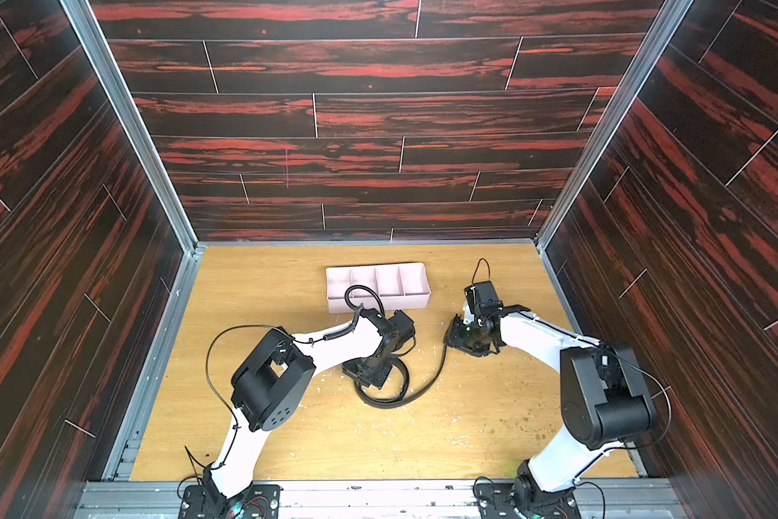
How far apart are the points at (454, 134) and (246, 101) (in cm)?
52.7
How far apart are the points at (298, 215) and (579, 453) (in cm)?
92.0
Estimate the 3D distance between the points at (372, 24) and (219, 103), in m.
0.396
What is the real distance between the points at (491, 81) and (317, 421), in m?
0.890
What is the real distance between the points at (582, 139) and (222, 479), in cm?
114.4
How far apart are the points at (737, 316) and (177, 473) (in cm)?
111.1
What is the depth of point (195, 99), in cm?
88.4
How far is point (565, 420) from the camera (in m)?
0.521
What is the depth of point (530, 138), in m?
0.965
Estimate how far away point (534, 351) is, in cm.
60.5
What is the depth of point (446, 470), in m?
0.799
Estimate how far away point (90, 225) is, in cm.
79.1
